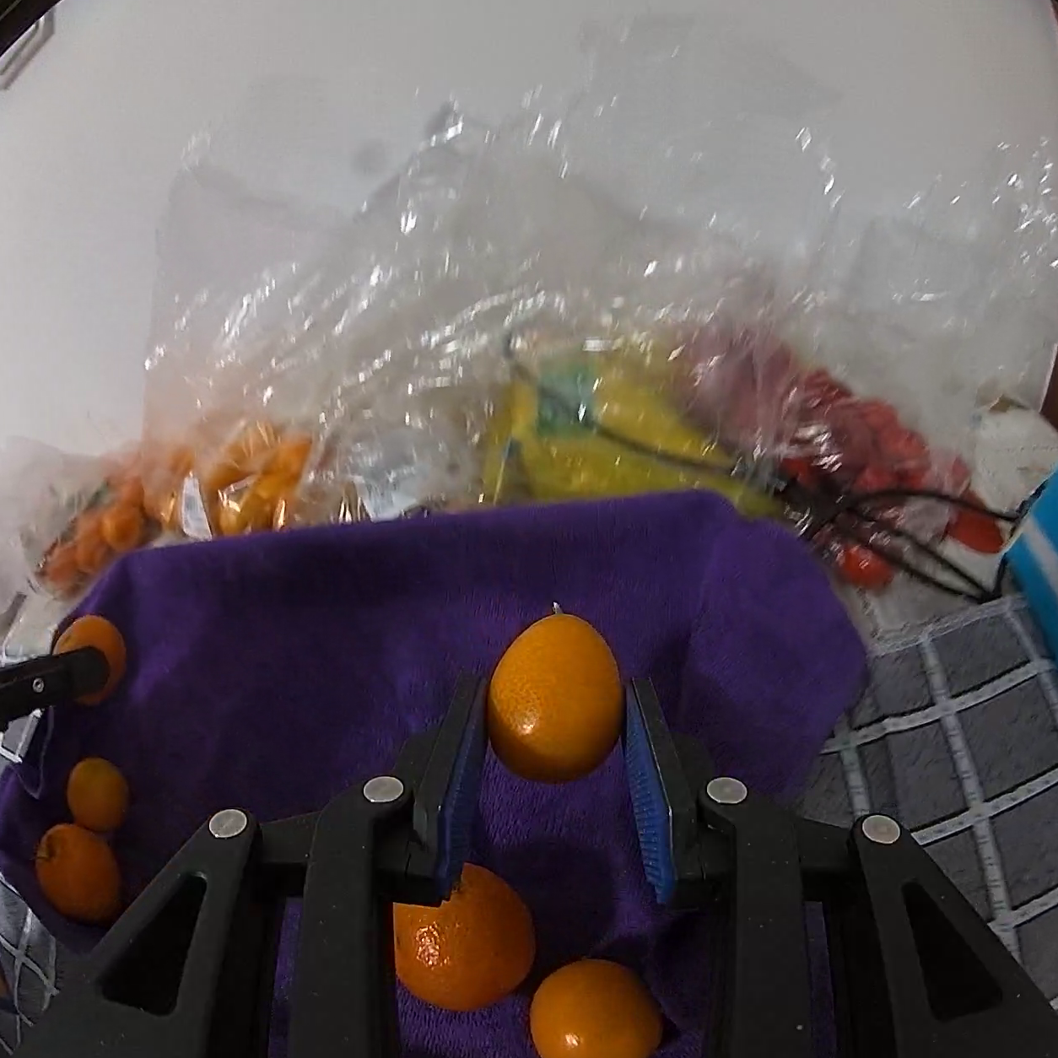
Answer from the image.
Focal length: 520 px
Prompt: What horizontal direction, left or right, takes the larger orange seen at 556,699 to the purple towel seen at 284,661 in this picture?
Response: left

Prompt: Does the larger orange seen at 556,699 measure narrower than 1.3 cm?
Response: no

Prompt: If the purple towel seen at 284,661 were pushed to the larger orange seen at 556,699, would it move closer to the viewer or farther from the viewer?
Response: closer

